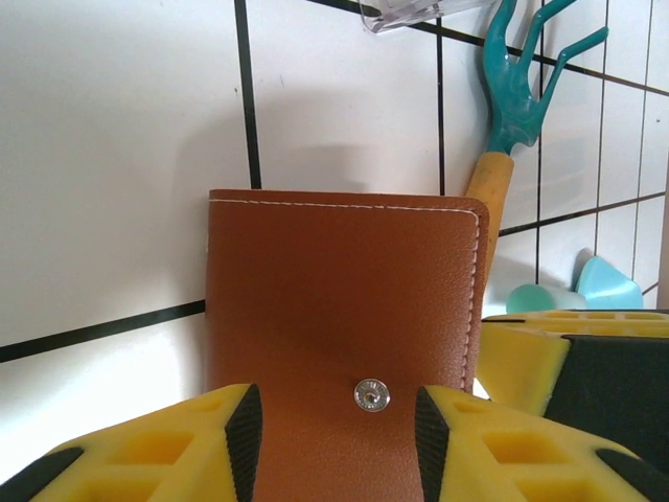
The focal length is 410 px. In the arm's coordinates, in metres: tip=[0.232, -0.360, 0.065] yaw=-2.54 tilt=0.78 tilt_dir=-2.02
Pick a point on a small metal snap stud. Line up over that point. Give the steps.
Small metal snap stud: pixel (371, 393)
Spot straight below the gripper: (289, 377)
Offset right in the picture: about 0.016 m
Offset up in the picture: about -0.004 m
Picture right, in the arm's axes = (cos(yaw), sin(yaw)) = (cos(-2.54), sin(-2.54)) = (-0.824, -0.566)
Picture up, in the arm's axes = (-sin(yaw), cos(yaw)) = (0.566, -0.824)
Move = offset right * picture right + offset up * picture up = 0.016 * (-0.824, -0.566) + (-0.004) * (0.566, -0.824) = (-0.015, -0.006) m
Target = tip + move = (0.232, -0.360) + (-0.015, -0.006) = (0.217, -0.366) m
Length of the move = sqrt((-0.015)^2 + (-0.006)^2) = 0.016 m
Lined up already (within 0.02 m)? 0.016 < 0.02, so yes
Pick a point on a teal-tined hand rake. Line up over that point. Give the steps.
Teal-tined hand rake: pixel (517, 73)
Spot straight below the gripper: (289, 377)
Offset right in the picture: about 0.162 m
Offset up in the picture: about 0.117 m
Picture right, in the arm's axes = (cos(yaw), sin(yaw)) = (cos(-2.54), sin(-2.54)) = (-0.824, -0.566)
Picture up, in the arm's axes = (-sin(yaw), cos(yaw)) = (0.566, -0.824)
Move = offset right * picture right + offset up * picture up = 0.162 * (-0.824, -0.566) + 0.117 * (0.566, -0.824) = (-0.067, -0.188) m
Target = tip + move = (0.232, -0.360) + (-0.067, -0.188) = (0.165, -0.548) m
Length of the move = sqrt((-0.067)^2 + (-0.188)^2) = 0.200 m
Lined up already (within 0.02 m)? 0.200 >= 0.02, so no
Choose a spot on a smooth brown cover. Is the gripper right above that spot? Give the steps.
Smooth brown cover: pixel (345, 294)
Spot straight below the gripper: (289, 377)
Offset right in the picture: about 0.010 m
Offset up in the picture: about 0.022 m
Picture right, in the arm's axes = (cos(yaw), sin(yaw)) = (cos(-2.54), sin(-2.54)) = (-0.824, -0.566)
Picture up, in the arm's axes = (-sin(yaw), cos(yaw)) = (0.566, -0.824)
Move = offset right * picture right + offset up * picture up = 0.010 * (-0.824, -0.566) + 0.022 * (0.566, -0.824) = (0.004, -0.024) m
Target = tip + move = (0.232, -0.360) + (0.004, -0.024) = (0.236, -0.384) m
Length of the move = sqrt(0.004^2 + (-0.024)^2) = 0.024 m
Lined up (within 0.02 m)? 0.024 >= 0.02, so no
